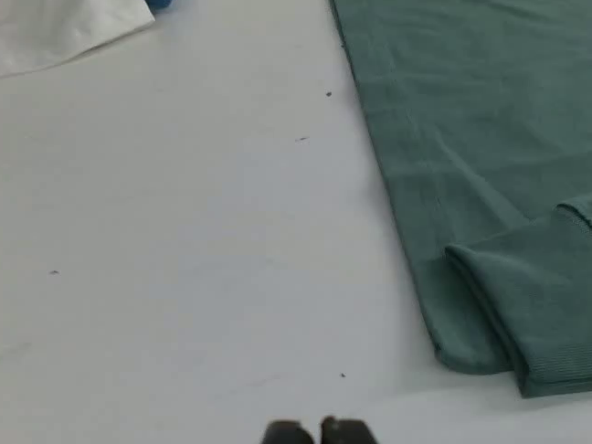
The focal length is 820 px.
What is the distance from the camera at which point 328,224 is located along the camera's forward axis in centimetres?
37.2

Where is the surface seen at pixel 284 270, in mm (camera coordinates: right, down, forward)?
(-5, 21, 349)

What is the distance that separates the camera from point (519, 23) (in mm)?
505

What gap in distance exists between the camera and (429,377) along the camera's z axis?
0.294m

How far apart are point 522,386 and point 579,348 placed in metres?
0.024

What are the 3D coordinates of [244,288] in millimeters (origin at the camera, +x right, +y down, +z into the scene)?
(-22, 28, 343)

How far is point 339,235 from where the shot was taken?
364mm

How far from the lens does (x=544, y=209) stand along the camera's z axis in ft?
1.192

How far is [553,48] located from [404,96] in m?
0.093

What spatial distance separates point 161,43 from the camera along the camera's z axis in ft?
1.774

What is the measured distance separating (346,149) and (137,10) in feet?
0.686

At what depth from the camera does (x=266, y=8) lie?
569mm

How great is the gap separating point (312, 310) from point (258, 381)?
4.2 centimetres

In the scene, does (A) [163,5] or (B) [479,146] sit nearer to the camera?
(B) [479,146]

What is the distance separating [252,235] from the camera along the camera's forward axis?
37.0 cm

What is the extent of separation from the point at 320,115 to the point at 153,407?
0.208 meters

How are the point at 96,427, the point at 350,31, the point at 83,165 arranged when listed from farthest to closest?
the point at 350,31, the point at 83,165, the point at 96,427

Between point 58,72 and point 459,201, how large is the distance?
0.280m

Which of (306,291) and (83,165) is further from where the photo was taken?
(83,165)

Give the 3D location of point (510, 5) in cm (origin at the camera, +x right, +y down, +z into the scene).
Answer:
(13.2, -13.4, 52.0)

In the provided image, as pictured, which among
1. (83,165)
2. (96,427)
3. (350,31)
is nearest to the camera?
(96,427)

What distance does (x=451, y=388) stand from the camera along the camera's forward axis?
0.949 ft
